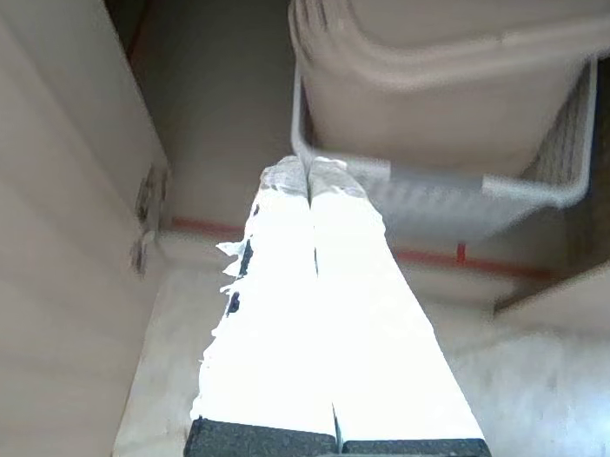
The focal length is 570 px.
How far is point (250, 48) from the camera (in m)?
0.778
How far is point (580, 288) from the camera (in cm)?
50.0
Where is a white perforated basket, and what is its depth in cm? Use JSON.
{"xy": [437, 203], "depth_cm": 54.0}
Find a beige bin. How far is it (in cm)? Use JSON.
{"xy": [449, 36], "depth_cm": 38.7}
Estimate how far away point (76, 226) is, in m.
0.419
